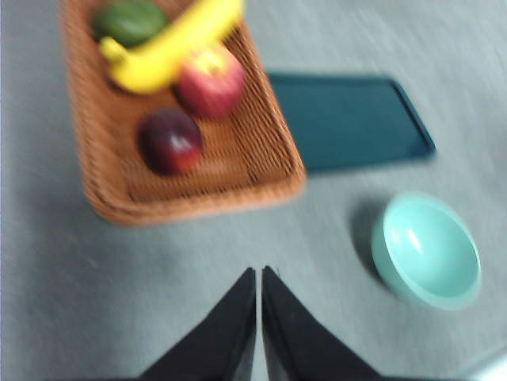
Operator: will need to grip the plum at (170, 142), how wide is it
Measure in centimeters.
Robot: It's about 5.6 cm across.
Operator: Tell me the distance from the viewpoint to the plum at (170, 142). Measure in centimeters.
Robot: Close to 31.6 cm.
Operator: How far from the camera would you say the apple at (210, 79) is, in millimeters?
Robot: The camera is 355 mm from the apple at (210, 79).
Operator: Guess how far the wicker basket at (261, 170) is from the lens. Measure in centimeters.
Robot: Looks like 38.4 cm.
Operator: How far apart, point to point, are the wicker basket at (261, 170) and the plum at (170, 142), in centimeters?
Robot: roughly 10.7 cm
